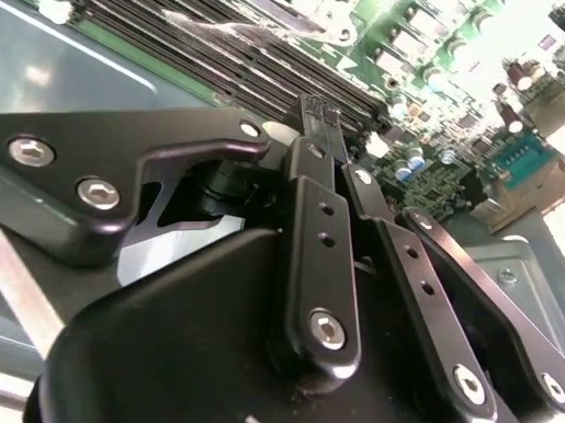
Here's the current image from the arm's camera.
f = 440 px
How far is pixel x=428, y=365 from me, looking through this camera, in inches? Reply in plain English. The distance between the lens and pixel x=428, y=365 is 3.0 in.
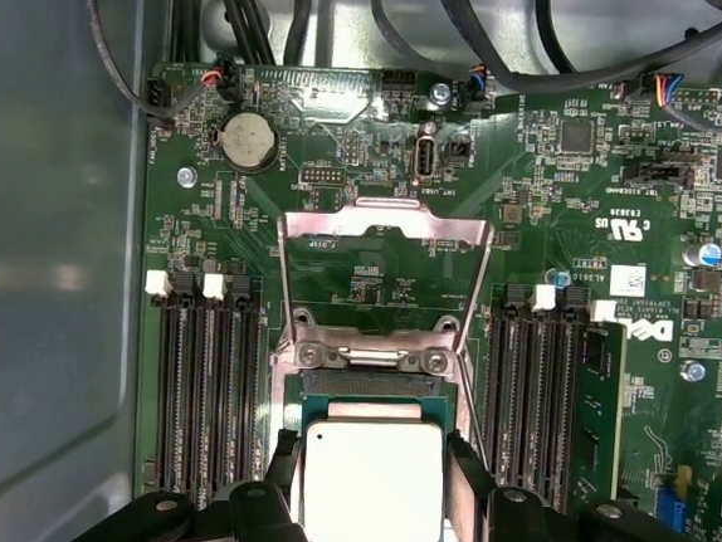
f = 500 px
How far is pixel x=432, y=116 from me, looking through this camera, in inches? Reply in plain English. The distance between the lens and pixel x=432, y=116 is 7.5 in.
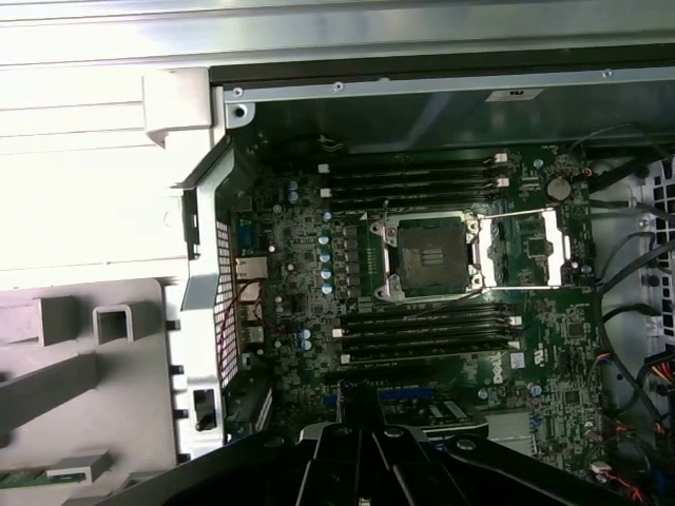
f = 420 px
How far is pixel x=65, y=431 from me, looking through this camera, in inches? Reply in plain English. The distance between the lens and pixel x=65, y=431 is 14.3 in.
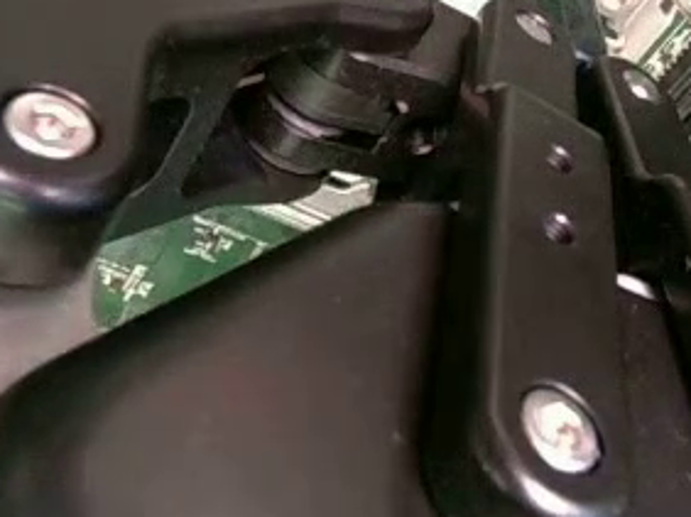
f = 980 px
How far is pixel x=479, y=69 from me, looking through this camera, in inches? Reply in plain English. The distance between the lens and pixel x=479, y=69 is 4.4 in.
